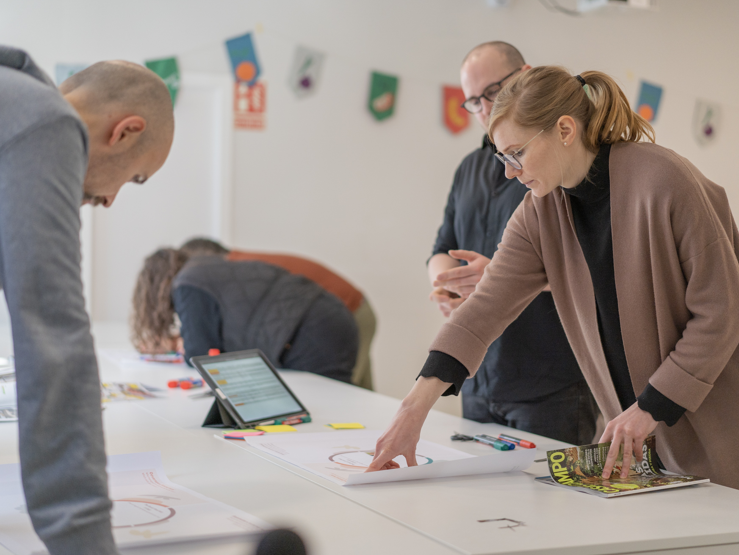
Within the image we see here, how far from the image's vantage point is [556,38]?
4.48 meters

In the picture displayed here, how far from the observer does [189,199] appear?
12.9ft

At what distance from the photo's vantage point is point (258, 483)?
3.94ft

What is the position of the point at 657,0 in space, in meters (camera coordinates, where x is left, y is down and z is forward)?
(-1.62, -1.55, 4.26)

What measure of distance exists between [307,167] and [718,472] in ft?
10.1

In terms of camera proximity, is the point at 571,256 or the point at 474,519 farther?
the point at 571,256

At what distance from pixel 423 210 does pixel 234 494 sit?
3296 millimetres

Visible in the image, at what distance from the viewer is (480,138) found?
4464mm

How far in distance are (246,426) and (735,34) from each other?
15.5ft

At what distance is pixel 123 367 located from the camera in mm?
2487

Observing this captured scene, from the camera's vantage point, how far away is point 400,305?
14.1ft

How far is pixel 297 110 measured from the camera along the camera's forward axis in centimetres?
405

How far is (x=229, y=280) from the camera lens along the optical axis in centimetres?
239

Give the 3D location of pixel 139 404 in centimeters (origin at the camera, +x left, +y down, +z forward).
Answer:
(57, 31, 189)

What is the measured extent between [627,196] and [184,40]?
10.0ft

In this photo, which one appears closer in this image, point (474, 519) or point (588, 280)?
point (474, 519)

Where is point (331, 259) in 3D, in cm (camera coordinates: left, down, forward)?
(21, -10, 415)

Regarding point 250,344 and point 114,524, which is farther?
point 250,344

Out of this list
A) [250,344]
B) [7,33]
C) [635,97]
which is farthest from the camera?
[635,97]

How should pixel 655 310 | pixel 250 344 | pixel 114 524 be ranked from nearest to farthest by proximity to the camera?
pixel 114 524 → pixel 655 310 → pixel 250 344

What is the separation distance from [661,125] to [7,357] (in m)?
4.06

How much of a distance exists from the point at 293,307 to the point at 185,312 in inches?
14.0

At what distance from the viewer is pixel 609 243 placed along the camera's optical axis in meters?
1.36
